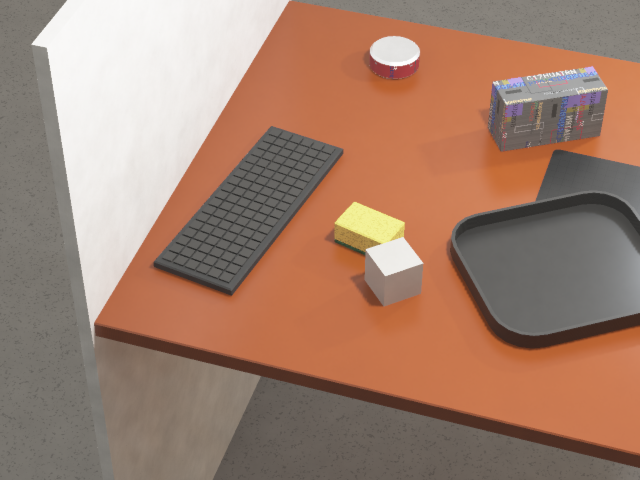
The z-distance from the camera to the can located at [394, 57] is 2.37 meters.
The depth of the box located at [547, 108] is 2.20 meters.
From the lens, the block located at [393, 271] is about 1.95 meters away.
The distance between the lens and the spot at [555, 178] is 2.19 meters.
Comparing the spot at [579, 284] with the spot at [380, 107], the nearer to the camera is the spot at [579, 284].
